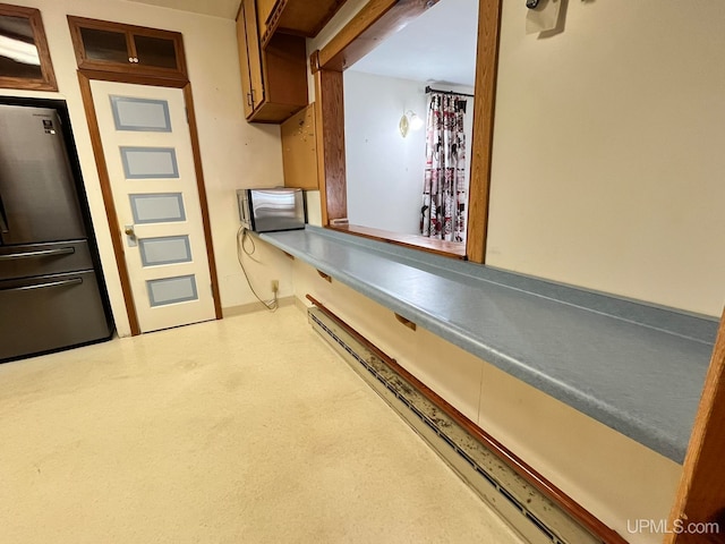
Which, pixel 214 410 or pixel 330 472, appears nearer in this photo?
pixel 330 472

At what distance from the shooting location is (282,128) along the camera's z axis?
9.48 feet

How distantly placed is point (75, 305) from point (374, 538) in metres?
2.72

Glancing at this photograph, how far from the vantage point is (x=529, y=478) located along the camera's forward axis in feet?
3.53

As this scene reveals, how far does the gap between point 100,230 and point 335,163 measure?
191 cm

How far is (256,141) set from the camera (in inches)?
112

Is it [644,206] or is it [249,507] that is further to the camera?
[249,507]

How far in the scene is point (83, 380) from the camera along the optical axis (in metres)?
2.08

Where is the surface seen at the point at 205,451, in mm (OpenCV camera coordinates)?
(-727, 832, 1465)

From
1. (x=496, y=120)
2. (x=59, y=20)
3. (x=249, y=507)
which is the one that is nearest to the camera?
(x=496, y=120)

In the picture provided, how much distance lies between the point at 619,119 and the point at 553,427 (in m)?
0.89

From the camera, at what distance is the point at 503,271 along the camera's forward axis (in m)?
1.06

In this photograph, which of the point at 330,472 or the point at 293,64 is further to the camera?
the point at 293,64

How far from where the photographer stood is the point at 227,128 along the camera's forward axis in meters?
2.71

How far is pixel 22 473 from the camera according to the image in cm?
138

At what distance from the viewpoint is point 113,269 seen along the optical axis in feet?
8.38

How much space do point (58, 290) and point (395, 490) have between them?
275cm

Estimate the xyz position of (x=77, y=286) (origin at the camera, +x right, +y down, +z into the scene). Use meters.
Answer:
(-2.19, 0.11, 2.43)

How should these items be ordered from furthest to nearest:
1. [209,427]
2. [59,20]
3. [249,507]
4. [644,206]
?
[59,20] > [209,427] > [249,507] > [644,206]

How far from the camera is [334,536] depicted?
3.59 ft

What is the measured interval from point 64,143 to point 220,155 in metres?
1.01

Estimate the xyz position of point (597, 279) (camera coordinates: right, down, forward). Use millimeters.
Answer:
(617, 19, 831)

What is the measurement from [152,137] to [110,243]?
894mm
